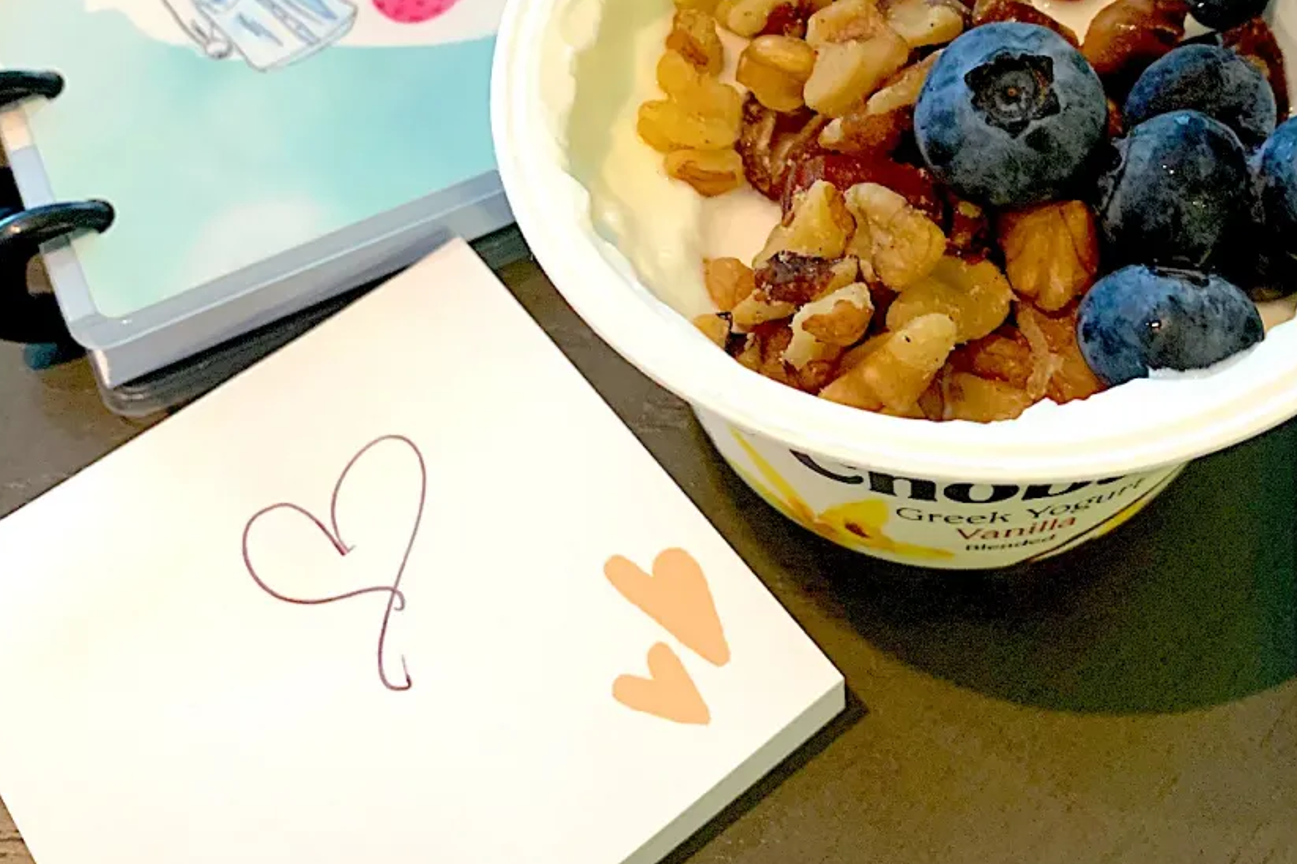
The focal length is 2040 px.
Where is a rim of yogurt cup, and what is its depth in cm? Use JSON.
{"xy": [1040, 428], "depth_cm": 17.7}
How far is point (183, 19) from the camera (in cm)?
25.4
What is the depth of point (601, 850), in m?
0.198
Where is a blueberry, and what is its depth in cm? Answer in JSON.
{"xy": [1009, 115], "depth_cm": 19.4}
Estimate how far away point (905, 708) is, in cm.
21.1
